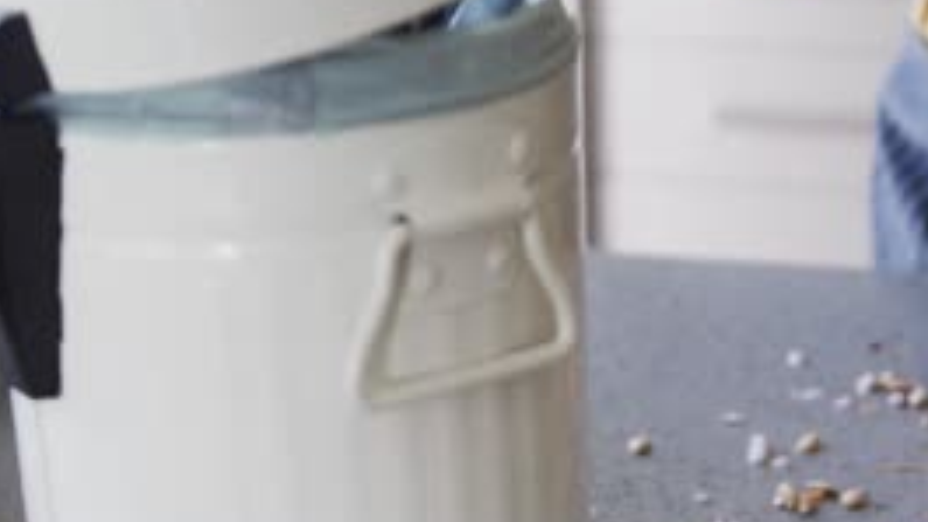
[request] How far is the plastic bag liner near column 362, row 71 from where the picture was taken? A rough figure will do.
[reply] roughly 92 cm
